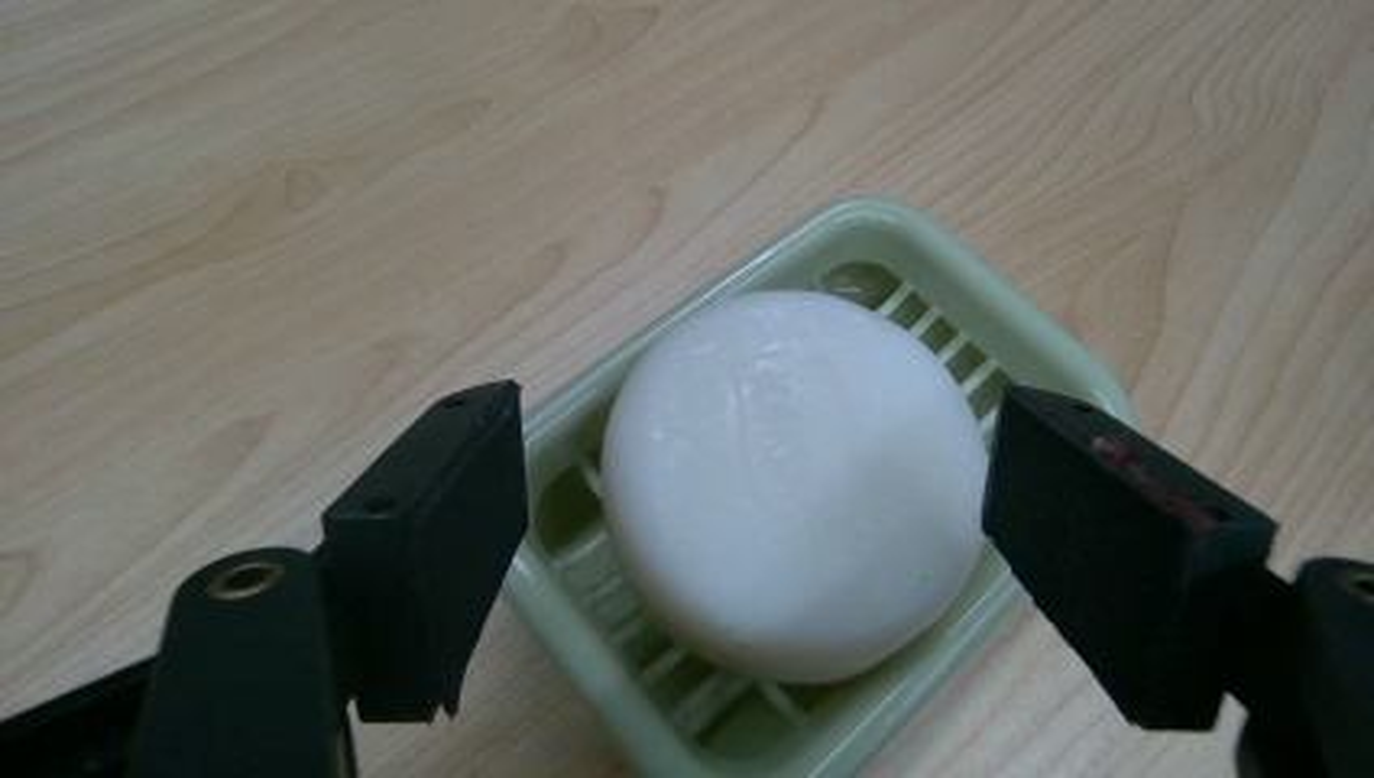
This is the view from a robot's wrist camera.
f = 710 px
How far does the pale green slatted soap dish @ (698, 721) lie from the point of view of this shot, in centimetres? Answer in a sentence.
The camera sees the pale green slatted soap dish @ (698, 721) at a depth of 12.0 centimetres.
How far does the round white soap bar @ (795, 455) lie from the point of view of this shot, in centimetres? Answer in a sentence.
The camera sees the round white soap bar @ (795, 455) at a depth of 11.2 centimetres.
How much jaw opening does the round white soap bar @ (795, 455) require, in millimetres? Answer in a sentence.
In reality, the round white soap bar @ (795, 455) is 63 millimetres wide.
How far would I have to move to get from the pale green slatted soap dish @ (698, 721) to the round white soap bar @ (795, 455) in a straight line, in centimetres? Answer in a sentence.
As the crow flies, the pale green slatted soap dish @ (698, 721) to the round white soap bar @ (795, 455) is 5.0 centimetres.
